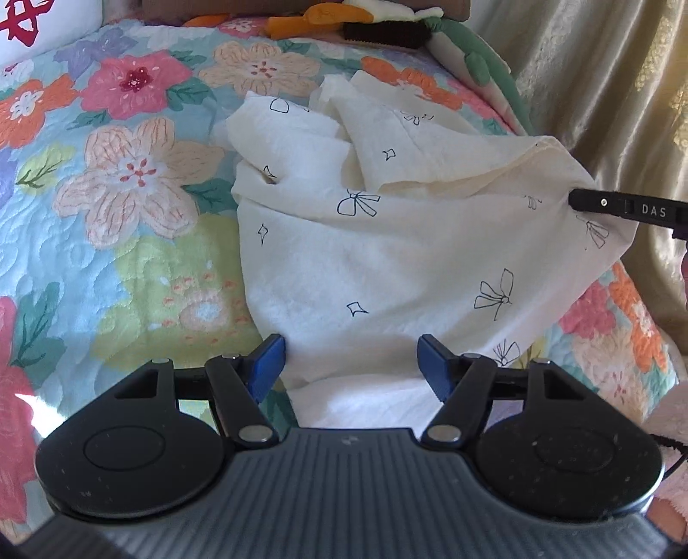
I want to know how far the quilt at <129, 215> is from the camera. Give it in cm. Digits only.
19.2
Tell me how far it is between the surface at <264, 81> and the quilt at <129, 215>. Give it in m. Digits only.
0.247
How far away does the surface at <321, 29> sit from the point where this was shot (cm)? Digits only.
42.6
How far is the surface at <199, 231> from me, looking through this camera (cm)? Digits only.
20.8
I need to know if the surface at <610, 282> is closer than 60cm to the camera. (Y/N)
Y
